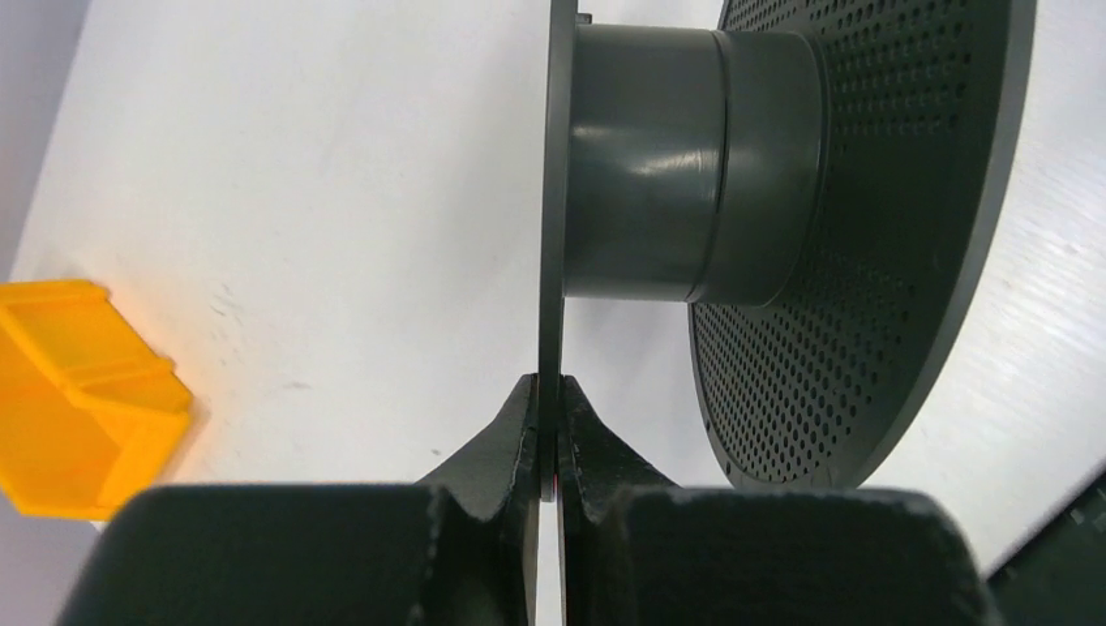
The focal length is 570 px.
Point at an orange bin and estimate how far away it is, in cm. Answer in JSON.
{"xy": [94, 397], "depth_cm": 37.7}
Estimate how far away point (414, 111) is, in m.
0.351
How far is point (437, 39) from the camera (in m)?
0.341
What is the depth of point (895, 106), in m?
0.111
